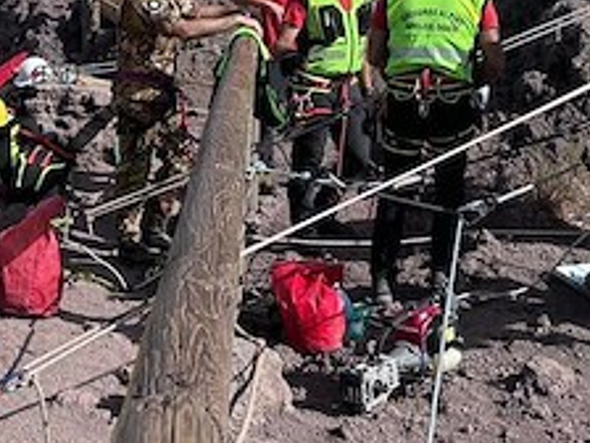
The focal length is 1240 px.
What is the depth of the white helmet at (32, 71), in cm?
953.9
